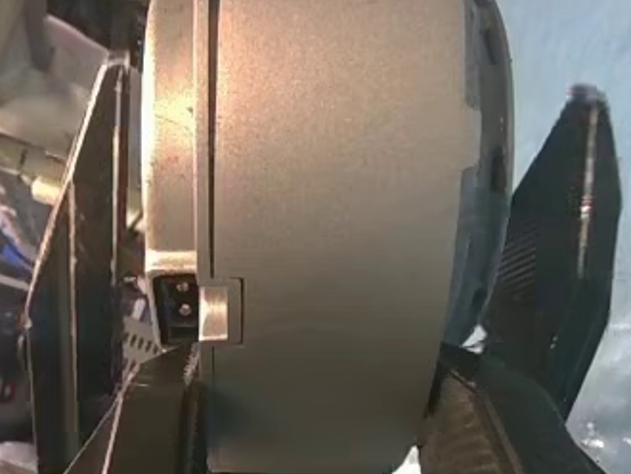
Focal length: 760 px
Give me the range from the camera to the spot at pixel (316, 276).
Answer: about 7.9 centimeters
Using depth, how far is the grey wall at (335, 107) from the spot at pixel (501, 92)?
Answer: about 2.9 centimeters
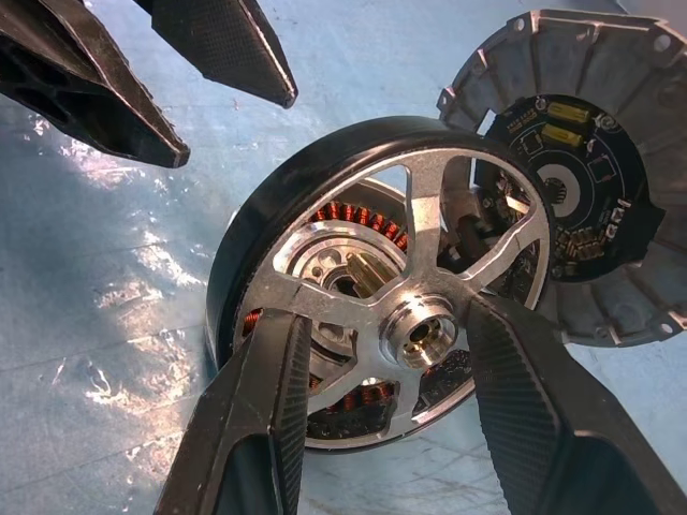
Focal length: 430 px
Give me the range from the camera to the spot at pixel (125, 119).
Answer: about 9.1 centimeters
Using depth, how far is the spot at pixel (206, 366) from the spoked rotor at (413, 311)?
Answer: about 8.3 centimeters
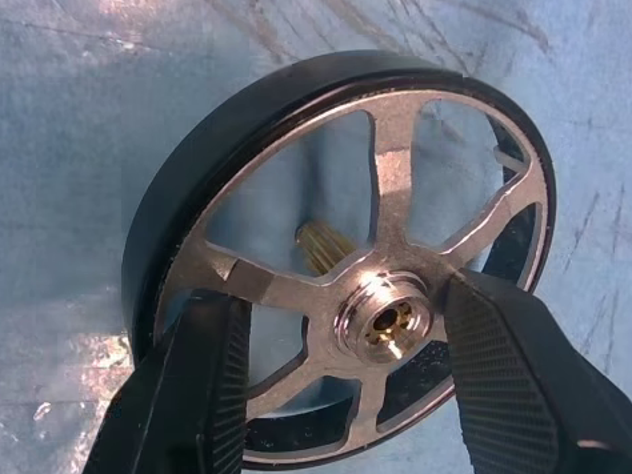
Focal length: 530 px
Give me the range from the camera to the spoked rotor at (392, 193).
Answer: about 8.7 centimeters
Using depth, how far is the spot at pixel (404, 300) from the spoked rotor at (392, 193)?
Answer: about 1.9 centimeters
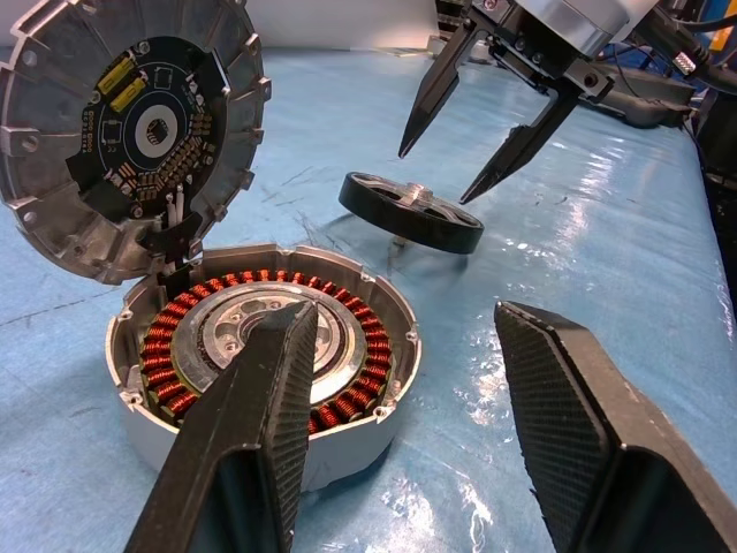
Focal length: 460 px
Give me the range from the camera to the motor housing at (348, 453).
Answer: about 12.3 centimeters
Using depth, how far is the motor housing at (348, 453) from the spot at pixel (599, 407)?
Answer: about 7.5 centimeters
